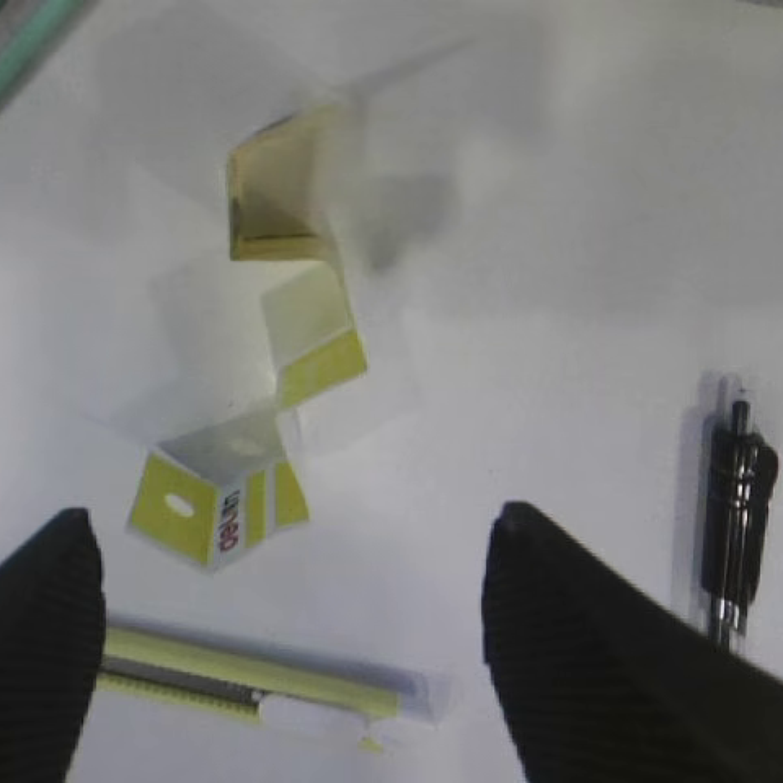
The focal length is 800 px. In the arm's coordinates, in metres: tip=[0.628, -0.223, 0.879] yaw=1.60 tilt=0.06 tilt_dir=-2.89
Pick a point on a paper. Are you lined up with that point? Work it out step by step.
Paper: pixel (278, 343)
Going straight down, the gripper lands at: (285, 391)
Error right in the picture ≈ -0.002 m
Error up in the picture ≈ 0.000 m
Picture right, in the arm's axes = (cos(yaw), sin(yaw)) = (cos(1.60), sin(1.60)) = (-0.029, 1.000)
Picture up, in the arm's axes = (-sin(yaw), cos(yaw)) = (-1.000, -0.029)
Move = error right · picture right + error up · picture up = -0.002 · (-0.029, 1.000) + 0.000 · (-1.000, -0.029) = (0.000, -0.002) m
Goal = tip + move = (0.628, -0.223) + (0.000, -0.002) = (0.628, -0.225) m
Length of the move = √(0.000² + (-0.002)²) = 0.002 m
Lined up (within 0.02 m)? 0.002 < 0.02, so yes
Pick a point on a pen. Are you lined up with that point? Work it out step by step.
Pen: pixel (733, 508)
Going straight down, the gripper lands at: (285, 391)
Error right in the picture ≈ 0.112 m
Error up in the picture ≈ -0.038 m
Picture right, in the arm's axes = (cos(yaw), sin(yaw)) = (cos(1.60), sin(1.60)) = (-0.029, 1.000)
Picture up, in the arm's axes = (-sin(yaw), cos(yaw)) = (-1.000, -0.029)
Move = error right · picture right + error up · picture up = 0.112 · (-0.029, 1.000) + (-0.038) · (-1.000, -0.029) = (0.035, 0.113) m
Goal = tip + move = (0.628, -0.223) + (0.035, 0.113) = (0.663, -0.110) m
Length of the move = √(0.035² + 0.113²) = 0.118 m
Lined up (within 0.02 m)? 0.118 ≥ 0.02, so no
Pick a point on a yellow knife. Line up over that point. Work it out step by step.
Yellow knife: pixel (261, 687)
Going straight down, the gripper lands at: (285, 391)
Error right in the picture ≈ -0.006 m
Error up in the picture ≈ -0.090 m
Picture right, in the arm's axes = (cos(yaw), sin(yaw)) = (cos(1.60), sin(1.60)) = (-0.029, 1.000)
Picture up, in the arm's axes = (-sin(yaw), cos(yaw)) = (-1.000, -0.029)
Move = error right · picture right + error up · picture up = -0.006 · (-0.029, 1.000) + (-0.090) · (-1.000, -0.029) = (0.090, -0.003) m
Goal = tip + move = (0.628, -0.223) + (0.090, -0.003) = (0.718, -0.226) m
Length of the move = √(0.090² + (-0.003)²) = 0.090 m
Lined up already (within 0.02 m)? 0.090 ≥ 0.02, so no
